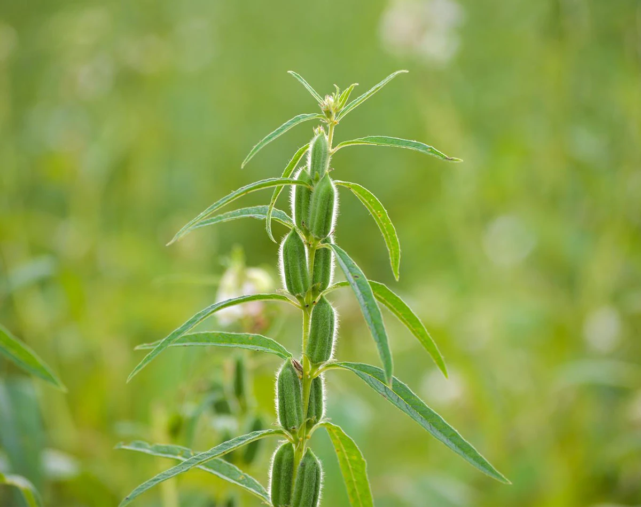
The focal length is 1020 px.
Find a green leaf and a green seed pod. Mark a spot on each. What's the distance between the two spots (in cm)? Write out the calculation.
Green leaf: at (421, 414), depth ≈ 36.5 cm
Green seed pod: at (289, 397), depth ≈ 37.5 cm
Gap across the image ≈ 4.8 cm
Depth gap = 37.5 - 36.5 = 1.0 cm
Total distance = √(gap across the image² + depth gap²) = √(4.8² + 1.0²) = 4.9 cm
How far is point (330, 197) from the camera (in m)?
0.367
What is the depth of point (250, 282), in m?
0.544
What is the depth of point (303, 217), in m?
0.378
